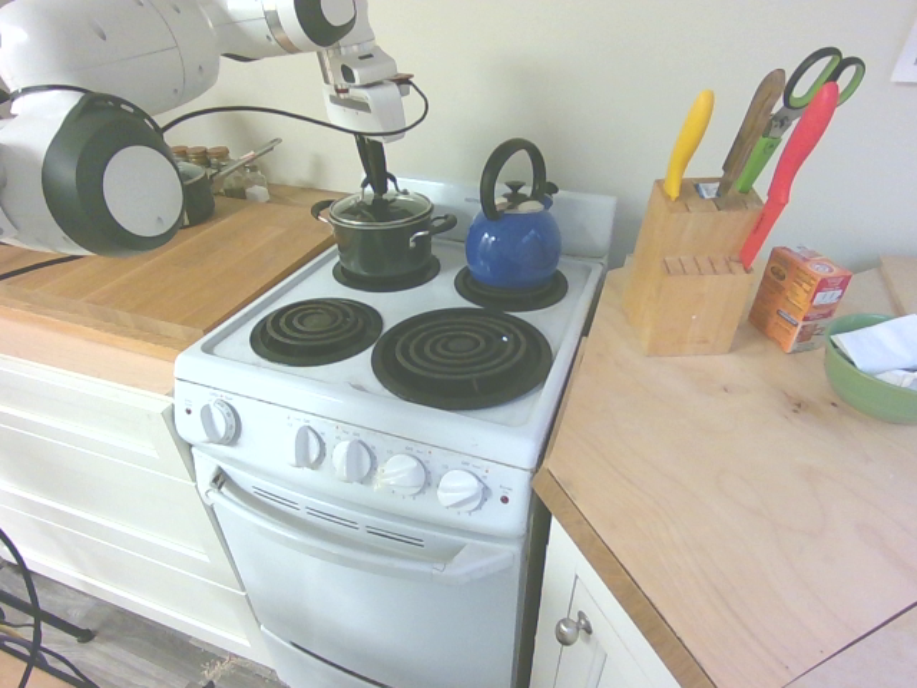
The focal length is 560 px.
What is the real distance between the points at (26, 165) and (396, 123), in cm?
47.1
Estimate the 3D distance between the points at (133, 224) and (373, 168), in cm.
50.1
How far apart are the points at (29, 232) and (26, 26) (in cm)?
14.8
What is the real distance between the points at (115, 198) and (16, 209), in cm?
7.9
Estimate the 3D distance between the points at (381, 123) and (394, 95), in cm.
4.2
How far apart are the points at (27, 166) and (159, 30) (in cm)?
16.5
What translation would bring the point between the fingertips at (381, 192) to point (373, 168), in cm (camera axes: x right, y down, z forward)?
-0.8, -2.7, -4.2
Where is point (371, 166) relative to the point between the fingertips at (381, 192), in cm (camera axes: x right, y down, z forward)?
-1.0, -2.9, -4.0
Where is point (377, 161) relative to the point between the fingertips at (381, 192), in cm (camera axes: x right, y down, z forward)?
-0.1, -3.7, -4.4
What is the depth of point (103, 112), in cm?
40.7
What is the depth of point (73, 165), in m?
0.385
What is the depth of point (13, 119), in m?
0.419
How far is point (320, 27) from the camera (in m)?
0.668
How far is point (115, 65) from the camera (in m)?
0.441
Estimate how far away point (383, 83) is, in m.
0.756
